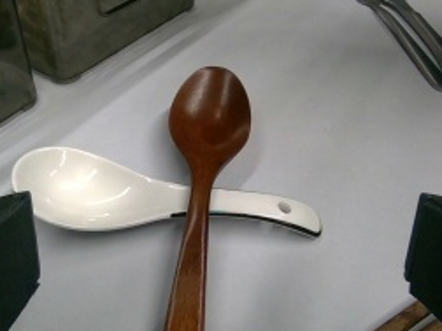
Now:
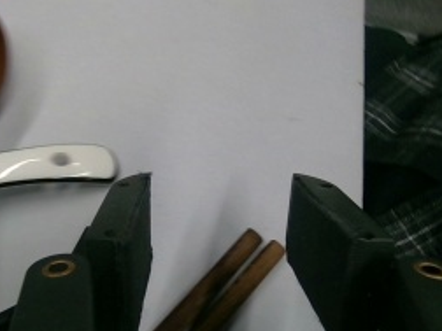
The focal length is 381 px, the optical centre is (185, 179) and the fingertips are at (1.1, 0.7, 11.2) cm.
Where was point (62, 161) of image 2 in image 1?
[286, 210]
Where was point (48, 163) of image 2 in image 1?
[276, 208]
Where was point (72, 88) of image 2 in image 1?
[285, 156]
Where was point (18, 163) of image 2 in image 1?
[256, 202]
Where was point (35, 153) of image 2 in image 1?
[268, 198]
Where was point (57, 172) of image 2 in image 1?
[281, 216]
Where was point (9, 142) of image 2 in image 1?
[237, 185]
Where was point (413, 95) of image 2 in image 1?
out of view
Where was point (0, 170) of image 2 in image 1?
[244, 204]
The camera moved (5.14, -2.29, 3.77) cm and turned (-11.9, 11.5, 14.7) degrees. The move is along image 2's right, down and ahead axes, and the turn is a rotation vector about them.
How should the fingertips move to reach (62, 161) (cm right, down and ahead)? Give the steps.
Match in image 1: (286, 210)
Lens distortion: small
Corrected for the turn = (286, 210) rotated by (11.9, -11.5, -14.7) degrees = (203, 115)
Shift in x = 203 - 62 = 141 px
Pixels from centre = 203 - 185 = 18 px
Depth = (focal length * move right - pixels from centre * move ahead) / shift = (381 * 5.14 - 18 * 3.77) / 141 = (1958.34 - 67.86) / 141 = 1890.48 / 141 = 13.4 cm
Right of the camera = (x - centre x) * depth / focal length = (62 - 185) * 13.4 / 381 = -4.3 cm
Down from the camera = (y - centre y) * depth / focal length = (161 - 179) * 13.4 / 381 = -0.6 cm
Offset = (right, down, depth) - fingertips = (-4.3, -0.6, 13.4) - (1.1, 0.7, 11.2) = (-5.4, -1.3, 2.2) cm
Between the fingers? no
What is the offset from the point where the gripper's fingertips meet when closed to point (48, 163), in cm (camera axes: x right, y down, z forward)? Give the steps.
Match in image 1: (276, 208)
Lens distortion: small
Corrected for the turn = (276, 208) rotated by (11.9, -11.5, -14.7) degrees = (193, 115)
Shift in x = 193 - 48 = 145 px
Pixels from centre = 193 - 185 = 8 px
Depth = (focal length * move right - pixels from centre * move ahead) / shift = (381 * 5.14 - 8 * 3.77) / 145 = (1958.34 - 30.16) / 145 = 1928.18 / 145 = 13.3 cm
Right of the camera = (x - centre x) * depth / focal length = (48 - 185) * 13.3 / 381 = -4.8 cm
Down from the camera = (y - centre y) * depth / focal length = (163 - 179) * 13.3 / 381 = -0.6 cm
Offset = (right, down, depth) - fingertips = (-4.8, -0.6, 13.3) - (1.1, 0.7, 11.2) = (-5.9, -1.3, 2.1) cm
Between the fingers? no
